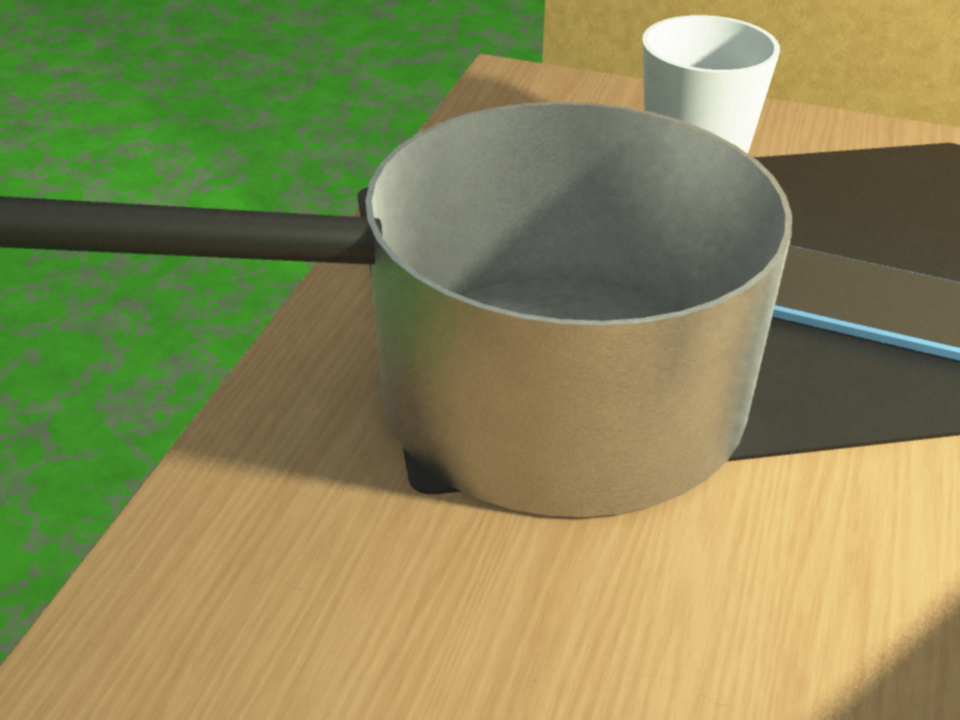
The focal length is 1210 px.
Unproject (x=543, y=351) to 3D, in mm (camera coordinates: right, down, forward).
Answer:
(27, -4, 508)

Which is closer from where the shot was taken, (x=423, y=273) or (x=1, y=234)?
(x=1, y=234)

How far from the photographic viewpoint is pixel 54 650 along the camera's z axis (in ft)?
1.67

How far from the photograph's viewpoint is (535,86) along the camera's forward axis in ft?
3.05

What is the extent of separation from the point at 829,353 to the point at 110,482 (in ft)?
3.62

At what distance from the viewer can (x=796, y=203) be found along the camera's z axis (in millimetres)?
795

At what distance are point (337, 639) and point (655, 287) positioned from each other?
0.29 meters

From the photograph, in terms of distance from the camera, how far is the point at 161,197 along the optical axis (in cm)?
208.0

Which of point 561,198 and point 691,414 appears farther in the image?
point 561,198

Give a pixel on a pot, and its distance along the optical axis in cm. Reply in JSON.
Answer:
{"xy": [536, 250], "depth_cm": 70.4}

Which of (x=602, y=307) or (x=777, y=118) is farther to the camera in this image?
(x=777, y=118)

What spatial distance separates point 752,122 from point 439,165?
0.22 meters

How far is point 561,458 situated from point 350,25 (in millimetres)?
2268

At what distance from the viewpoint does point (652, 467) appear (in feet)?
1.83

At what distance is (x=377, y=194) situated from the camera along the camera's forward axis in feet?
1.93

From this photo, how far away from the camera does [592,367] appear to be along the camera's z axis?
1.677 feet

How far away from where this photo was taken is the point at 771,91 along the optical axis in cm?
117.3

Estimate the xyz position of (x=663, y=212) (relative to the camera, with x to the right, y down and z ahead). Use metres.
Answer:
(0.101, -0.081, 0.670)
